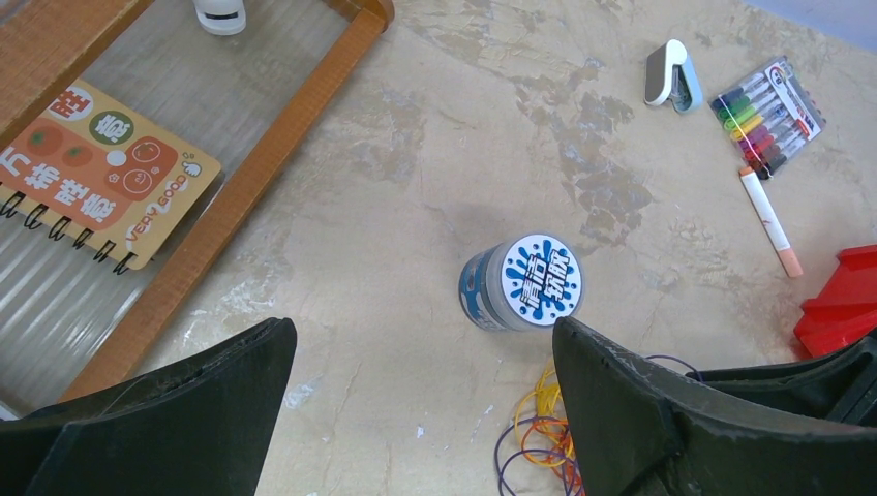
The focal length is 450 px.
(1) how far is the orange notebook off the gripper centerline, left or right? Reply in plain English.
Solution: The horizontal offset in the image from the tool tip to the orange notebook is 18.6 centimeters to the left.
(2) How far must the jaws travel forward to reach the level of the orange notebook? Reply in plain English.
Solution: In the gripper's forward direction, the gap from the tips to the orange notebook measures 11.8 centimeters.
